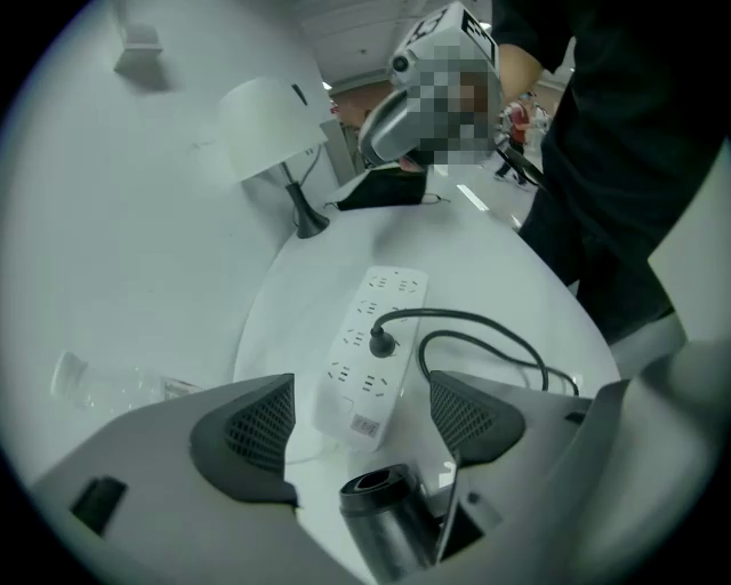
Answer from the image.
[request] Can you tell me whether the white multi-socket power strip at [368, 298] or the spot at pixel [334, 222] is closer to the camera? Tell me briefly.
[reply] The white multi-socket power strip at [368, 298].
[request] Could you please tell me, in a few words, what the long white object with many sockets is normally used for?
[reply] Powering several electrical devices.
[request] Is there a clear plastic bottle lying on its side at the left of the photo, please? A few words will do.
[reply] Yes, there is.
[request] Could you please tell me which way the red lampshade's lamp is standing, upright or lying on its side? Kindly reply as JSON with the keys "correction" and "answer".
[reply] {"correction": "The lampshade is white, not red.", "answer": "upright"}
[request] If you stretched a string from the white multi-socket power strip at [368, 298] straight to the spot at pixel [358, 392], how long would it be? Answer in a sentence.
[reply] My estimate is 11.5 centimeters.
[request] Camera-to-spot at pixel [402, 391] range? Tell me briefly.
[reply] 16.6 centimeters or so.
